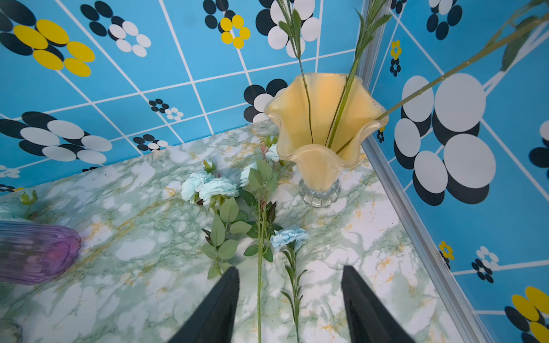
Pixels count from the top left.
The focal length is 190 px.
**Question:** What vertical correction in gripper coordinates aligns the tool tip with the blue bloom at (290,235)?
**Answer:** 15.9 centimeters down.

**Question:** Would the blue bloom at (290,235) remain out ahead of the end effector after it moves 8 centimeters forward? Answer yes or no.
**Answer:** Yes.

